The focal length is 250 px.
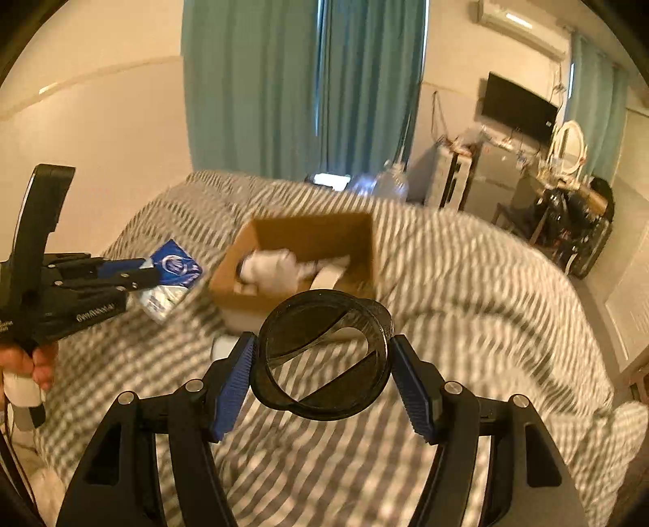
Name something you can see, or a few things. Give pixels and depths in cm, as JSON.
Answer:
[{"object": "box", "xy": [316, 235], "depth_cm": 45.0}]

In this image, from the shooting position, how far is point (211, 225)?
1.686 ft

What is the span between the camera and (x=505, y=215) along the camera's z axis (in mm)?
1218

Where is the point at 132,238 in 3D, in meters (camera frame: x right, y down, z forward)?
(-0.406, -0.059, 0.406)

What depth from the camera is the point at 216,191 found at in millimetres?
660

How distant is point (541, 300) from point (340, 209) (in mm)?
461

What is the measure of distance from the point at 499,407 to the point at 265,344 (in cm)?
10.1

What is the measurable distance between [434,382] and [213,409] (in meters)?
0.073

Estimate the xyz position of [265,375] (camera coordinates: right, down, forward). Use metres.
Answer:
(-0.028, 0.048, 0.102)

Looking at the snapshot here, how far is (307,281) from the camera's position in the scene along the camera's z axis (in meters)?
0.425

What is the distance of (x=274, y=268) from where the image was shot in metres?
0.380

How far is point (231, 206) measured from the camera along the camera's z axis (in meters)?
0.595

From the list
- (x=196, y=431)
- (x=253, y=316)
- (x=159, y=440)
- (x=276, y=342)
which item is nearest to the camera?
(x=196, y=431)

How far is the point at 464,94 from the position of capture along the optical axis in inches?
59.58

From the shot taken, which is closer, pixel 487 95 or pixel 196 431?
pixel 196 431

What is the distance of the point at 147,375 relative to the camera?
0.241m

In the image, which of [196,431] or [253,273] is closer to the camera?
[196,431]

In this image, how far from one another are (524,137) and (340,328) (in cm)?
241.7
